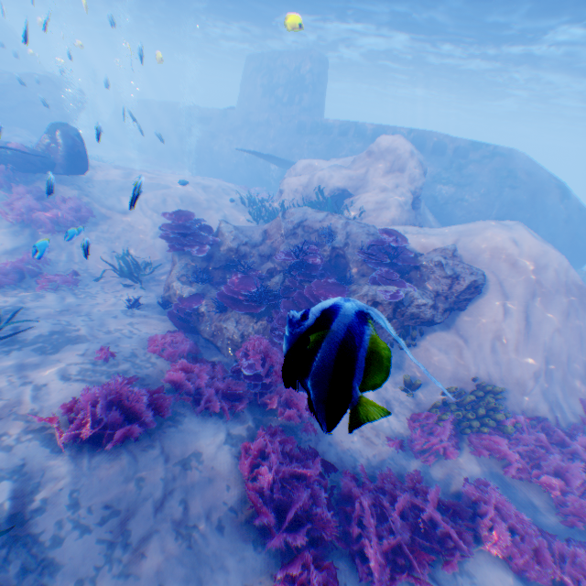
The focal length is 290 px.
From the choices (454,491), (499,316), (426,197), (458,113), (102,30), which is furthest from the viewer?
(458,113)

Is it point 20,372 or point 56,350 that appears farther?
point 56,350

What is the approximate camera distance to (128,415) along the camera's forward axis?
464 cm

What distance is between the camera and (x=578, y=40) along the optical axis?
1738cm

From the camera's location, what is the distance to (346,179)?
14.2 metres

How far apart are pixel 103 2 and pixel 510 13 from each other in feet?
111

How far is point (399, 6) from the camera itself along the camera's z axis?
17.3 m

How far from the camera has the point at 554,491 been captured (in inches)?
233

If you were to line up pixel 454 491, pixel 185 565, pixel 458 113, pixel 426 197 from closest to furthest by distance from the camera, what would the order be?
pixel 185 565
pixel 454 491
pixel 426 197
pixel 458 113

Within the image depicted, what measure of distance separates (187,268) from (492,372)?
29.5 feet

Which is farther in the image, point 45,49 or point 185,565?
point 45,49

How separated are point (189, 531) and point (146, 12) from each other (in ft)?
132

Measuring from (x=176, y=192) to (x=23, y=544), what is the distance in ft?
42.9

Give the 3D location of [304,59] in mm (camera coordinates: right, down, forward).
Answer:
(921, -18752, 23578)

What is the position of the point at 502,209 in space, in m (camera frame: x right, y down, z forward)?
(11.57, -4.63, 16.20)

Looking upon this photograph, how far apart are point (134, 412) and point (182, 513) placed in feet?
5.35

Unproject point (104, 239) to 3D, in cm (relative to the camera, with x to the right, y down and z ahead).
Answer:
(-728, -207, 1134)

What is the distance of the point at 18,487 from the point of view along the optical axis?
3.73m

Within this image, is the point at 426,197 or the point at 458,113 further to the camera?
the point at 458,113

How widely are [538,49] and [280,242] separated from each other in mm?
24617

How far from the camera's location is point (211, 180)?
54.9ft

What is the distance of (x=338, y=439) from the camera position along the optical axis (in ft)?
20.7

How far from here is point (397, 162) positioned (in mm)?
13281
